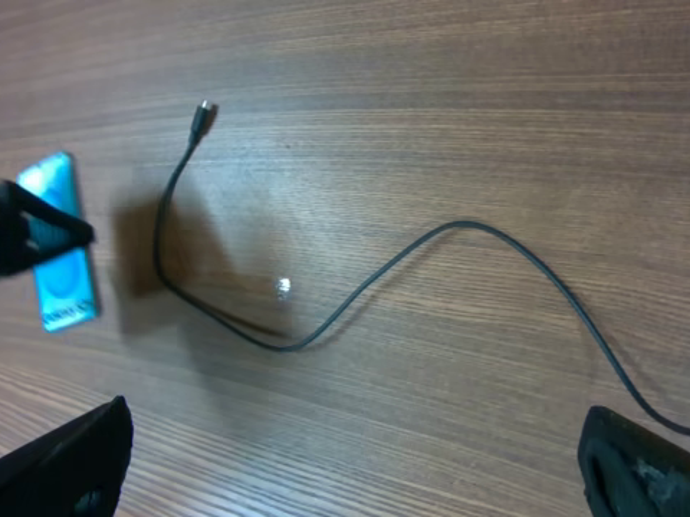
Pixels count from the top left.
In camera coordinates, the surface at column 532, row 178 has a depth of 312mm.
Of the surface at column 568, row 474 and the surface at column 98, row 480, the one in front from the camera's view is the surface at column 98, row 480.
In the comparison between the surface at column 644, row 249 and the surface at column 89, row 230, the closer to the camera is the surface at column 644, row 249.
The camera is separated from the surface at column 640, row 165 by 287mm.
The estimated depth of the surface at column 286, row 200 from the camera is 387mm.
